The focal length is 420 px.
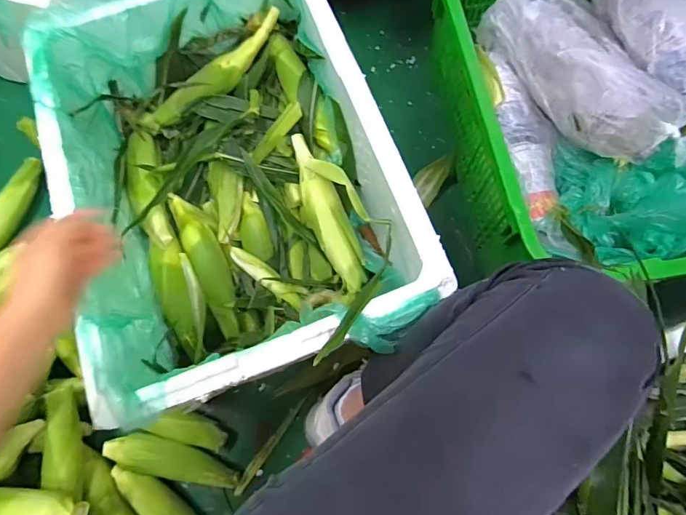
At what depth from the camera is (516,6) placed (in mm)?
652

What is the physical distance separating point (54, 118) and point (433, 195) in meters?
0.66

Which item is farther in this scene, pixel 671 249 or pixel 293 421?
pixel 293 421

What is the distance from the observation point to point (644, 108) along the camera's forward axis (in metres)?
0.57

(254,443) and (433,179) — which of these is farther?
(433,179)

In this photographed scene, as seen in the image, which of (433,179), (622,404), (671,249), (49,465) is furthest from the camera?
(433,179)

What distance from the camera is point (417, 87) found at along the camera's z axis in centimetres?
92.6

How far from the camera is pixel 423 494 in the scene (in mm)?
339

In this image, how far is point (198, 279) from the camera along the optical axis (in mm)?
706

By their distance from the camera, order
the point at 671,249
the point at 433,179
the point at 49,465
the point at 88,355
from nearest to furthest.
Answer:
the point at 88,355
the point at 671,249
the point at 49,465
the point at 433,179

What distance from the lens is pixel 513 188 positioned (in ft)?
1.83

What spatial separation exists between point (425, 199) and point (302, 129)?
0.30m

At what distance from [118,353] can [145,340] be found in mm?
88

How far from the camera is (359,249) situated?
690 millimetres

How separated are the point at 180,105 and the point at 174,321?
39.2cm

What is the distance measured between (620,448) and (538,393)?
0.21 metres

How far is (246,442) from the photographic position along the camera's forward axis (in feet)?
2.46

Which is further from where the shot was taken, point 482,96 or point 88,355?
point 482,96

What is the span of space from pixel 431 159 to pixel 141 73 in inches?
22.95

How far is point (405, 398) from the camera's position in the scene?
0.36 meters

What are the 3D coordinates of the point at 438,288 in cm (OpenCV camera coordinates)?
(11.2, 3.5, 50.9)

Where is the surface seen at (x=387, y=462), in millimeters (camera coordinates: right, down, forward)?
(35, 162, 349)

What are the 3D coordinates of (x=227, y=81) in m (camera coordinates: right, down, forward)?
(-0.207, -0.316, 0.729)
